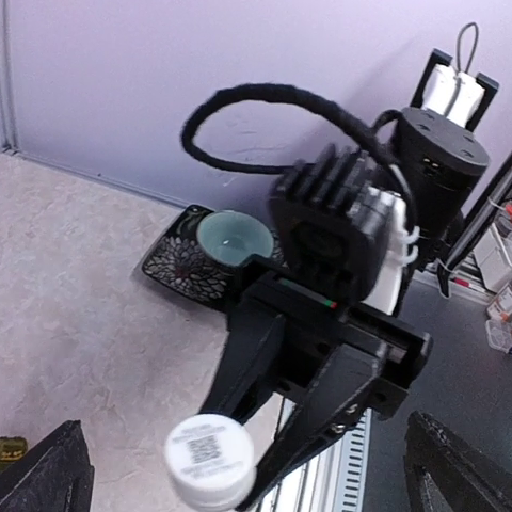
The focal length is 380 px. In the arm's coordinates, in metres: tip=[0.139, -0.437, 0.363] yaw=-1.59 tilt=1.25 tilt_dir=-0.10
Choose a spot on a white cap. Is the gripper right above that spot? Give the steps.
White cap: pixel (209, 448)
Where the gripper would land: (242, 448)
Gap right in the picture ≈ -0.009 m
Gap up in the picture ≈ 0.000 m
Picture right, in the arm's axes = (cos(yaw), sin(yaw)) = (cos(-1.59), sin(-1.59)) = (-0.019, -1.000)
Picture up, in the arm's axes = (-sin(yaw), cos(yaw)) = (1.000, -0.019)
Move = gap right · picture right + gap up · picture up = -0.009 · (-0.019, -1.000) + 0.000 · (1.000, -0.019) = (0.000, 0.009) m
Target = tip + move = (0.139, -0.437) + (0.000, 0.009) = (0.139, -0.428) m
Distance to move = √(0.000² + 0.009²) = 0.009 m
Lined up (within 0.02 m)? 0.009 < 0.02, so yes
